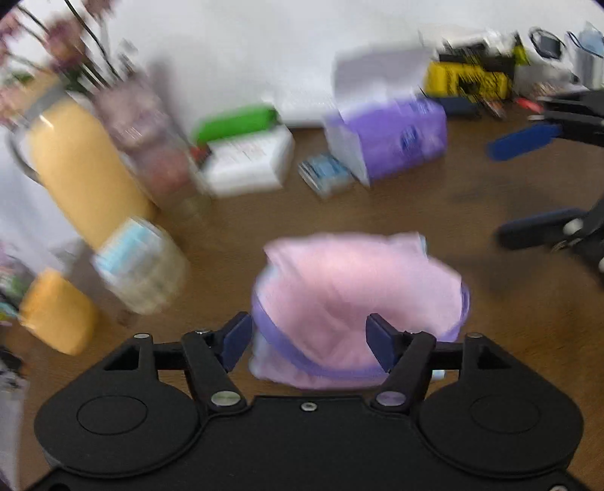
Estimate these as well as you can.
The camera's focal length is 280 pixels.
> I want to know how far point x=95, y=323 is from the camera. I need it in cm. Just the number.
30.1
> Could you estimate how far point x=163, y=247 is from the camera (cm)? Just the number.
30.0
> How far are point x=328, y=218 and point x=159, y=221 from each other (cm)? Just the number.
26.5
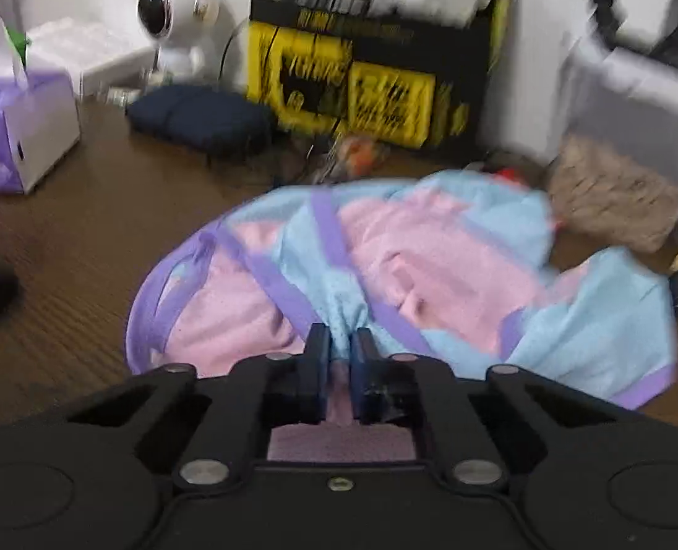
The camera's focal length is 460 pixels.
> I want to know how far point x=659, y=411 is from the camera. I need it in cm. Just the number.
16.9
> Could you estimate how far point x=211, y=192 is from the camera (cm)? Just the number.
27.6
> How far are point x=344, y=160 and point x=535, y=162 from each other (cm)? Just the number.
14.9
